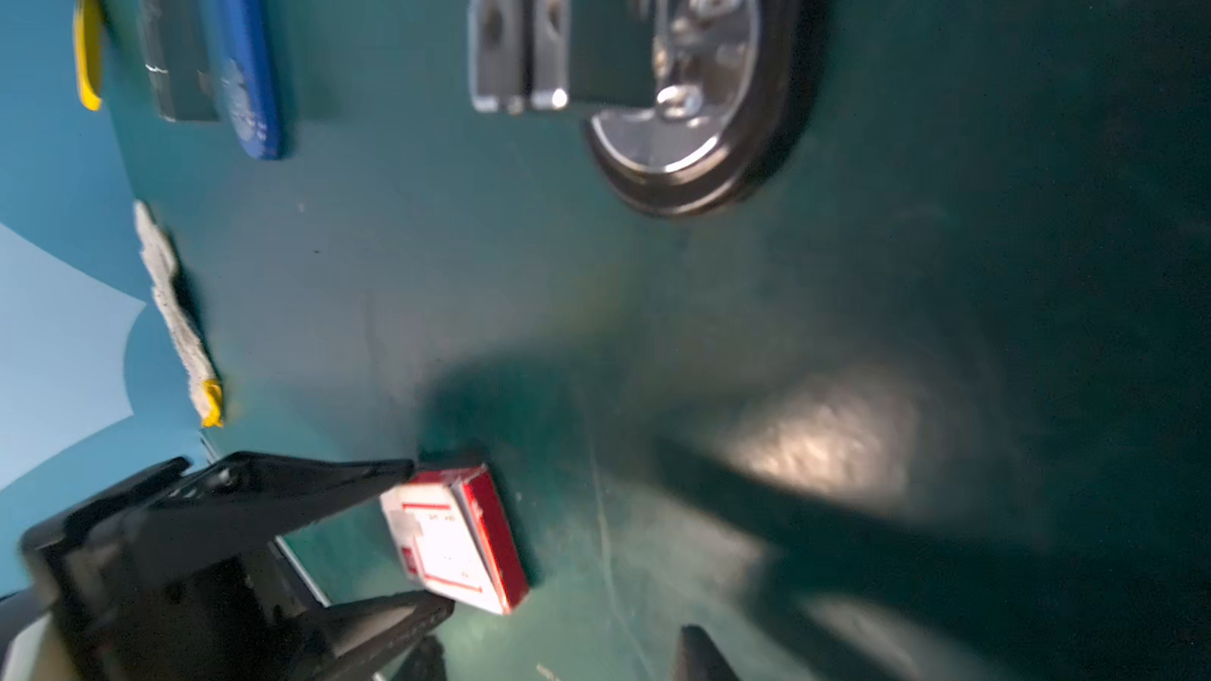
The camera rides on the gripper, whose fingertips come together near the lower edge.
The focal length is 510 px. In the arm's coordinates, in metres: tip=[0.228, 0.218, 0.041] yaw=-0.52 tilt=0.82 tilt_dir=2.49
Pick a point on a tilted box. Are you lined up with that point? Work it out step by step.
Tilted box: pixel (456, 549)
Spot straight below the gripper: (649, 567)
Offset right in the picture: about -0.059 m
Offset up in the picture: about -0.022 m (as if seen from straight overhead; perspective puts the point's pixel above the landing spot)
Picture right, in the arm's axes = (cos(yaw), sin(yaw)) = (cos(-0.52), sin(-0.52)) = (0.868, -0.497)
Picture up, in the arm's axes = (-sin(yaw), cos(yaw)) = (0.497, 0.868)
Move = offset right * picture right + offset up * picture up = -0.059 * (0.868, -0.497) + (-0.022) * (0.497, 0.868) = (-0.062, 0.010) m
Target = tip + move = (0.228, 0.218) + (-0.062, 0.010) = (0.166, 0.228) m
Distance to move = sqrt((-0.062)^2 + 0.010^2) = 0.063 m
Lined up (within 0.02 m)? 0.063 >= 0.02, so no
